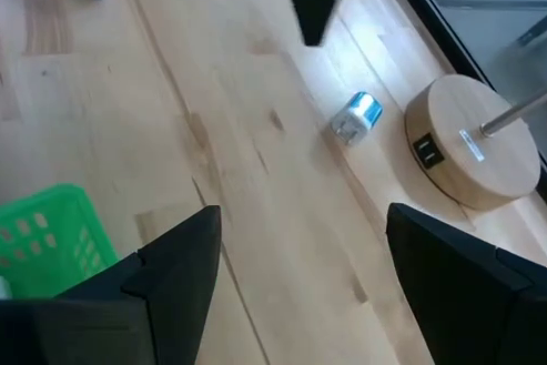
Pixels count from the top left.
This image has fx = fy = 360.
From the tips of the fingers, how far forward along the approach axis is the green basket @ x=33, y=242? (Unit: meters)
About 0.054 meters.
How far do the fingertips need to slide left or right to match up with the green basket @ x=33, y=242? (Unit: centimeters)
13.0 centimeters to the left.
